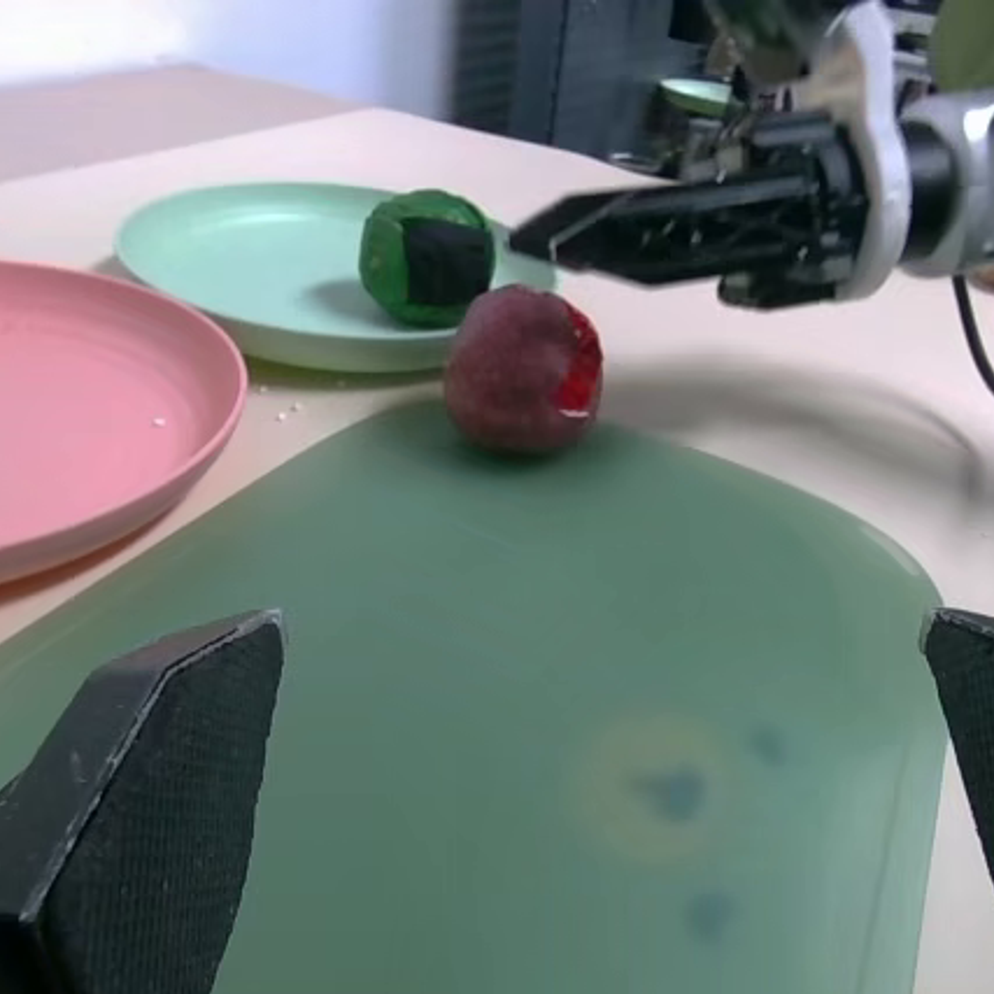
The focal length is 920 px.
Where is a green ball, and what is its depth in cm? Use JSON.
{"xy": [424, 243], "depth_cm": 38.7}
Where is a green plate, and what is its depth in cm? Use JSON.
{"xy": [259, 254], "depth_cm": 44.6}
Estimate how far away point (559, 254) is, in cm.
28.8
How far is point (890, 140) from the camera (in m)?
0.287
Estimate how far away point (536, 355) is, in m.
0.288
